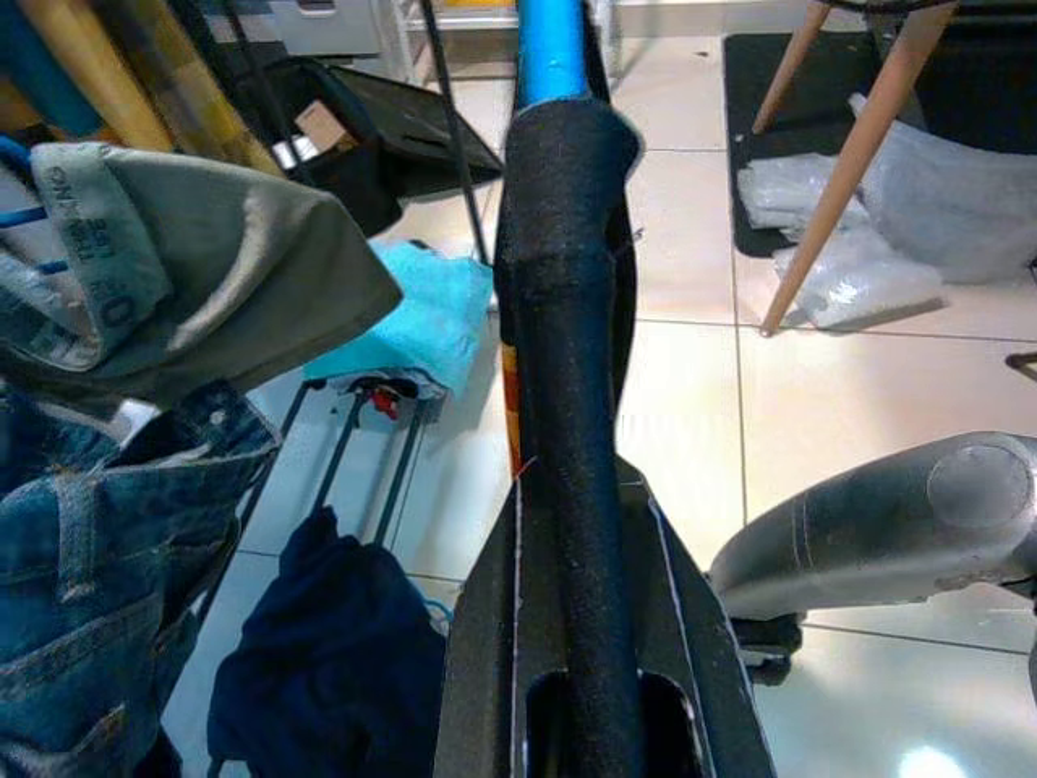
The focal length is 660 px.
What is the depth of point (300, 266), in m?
0.407
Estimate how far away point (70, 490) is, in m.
0.266
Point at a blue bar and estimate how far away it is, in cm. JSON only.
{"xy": [545, 73], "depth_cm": 9.5}
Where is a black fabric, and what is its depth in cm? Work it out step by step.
Pixel: (574, 149)
Edges: (570, 101), (574, 725)
Apparent size = √((574 - 570)² + (725 - 101)²) = 624 px
Real size ≈ 7.0 cm
Depth = focal length × real size / apparent size = 660 × 7.0 / 624 = 7.4 cm
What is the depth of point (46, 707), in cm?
25.3
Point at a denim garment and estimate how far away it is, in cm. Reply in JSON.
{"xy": [117, 534], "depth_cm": 28.4}
